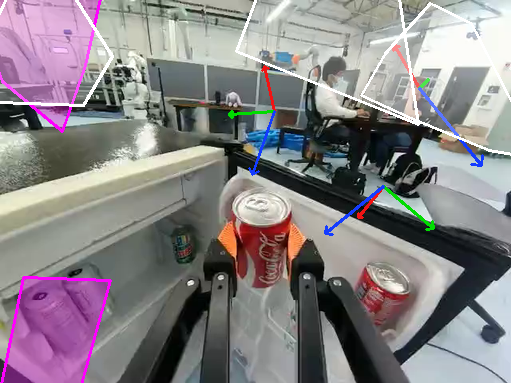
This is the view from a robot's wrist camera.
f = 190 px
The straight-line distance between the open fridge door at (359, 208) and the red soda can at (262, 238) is 8 in.
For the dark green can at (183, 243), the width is 3 in.
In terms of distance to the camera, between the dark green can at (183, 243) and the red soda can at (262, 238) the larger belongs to the dark green can.
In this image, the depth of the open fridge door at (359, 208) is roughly 11 in.
